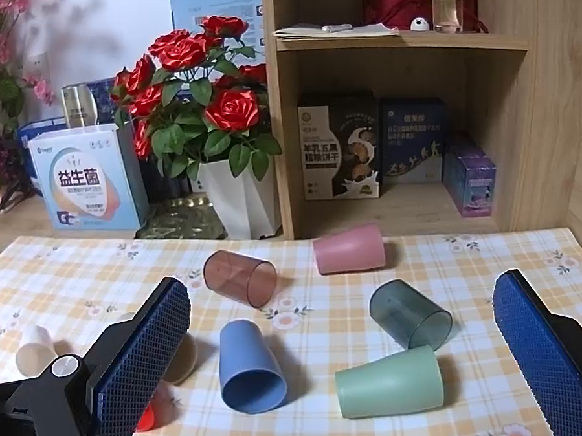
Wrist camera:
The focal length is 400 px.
> If the blue cup at pixel (252, 382) and the light green cup at pixel (403, 382) got mixed up and traded places, where would the blue cup at pixel (252, 382) sit relative to the light green cup at pixel (403, 382) afterward, right or left?
Right.
> If the camera may only move in a straight line, which of the red cup at pixel (353, 251) or the light green cup at pixel (403, 382) is the longer trip to bump?
The red cup.
> If the image were spun a whole turn in its own plane, would the blue cup at pixel (252, 382) lie to the left or right of the light green cup at pixel (403, 382)?
Left.
> Suppose a sound pulse were emitted from the camera. Which would it hit later, the red cup at pixel (353, 251) or the blue cup at pixel (252, 382)?
The red cup.
> Trimming the image from the bottom edge upward, which of the blue cup at pixel (252, 382) or the red cup at pixel (353, 251) stays visible longer?
The red cup.
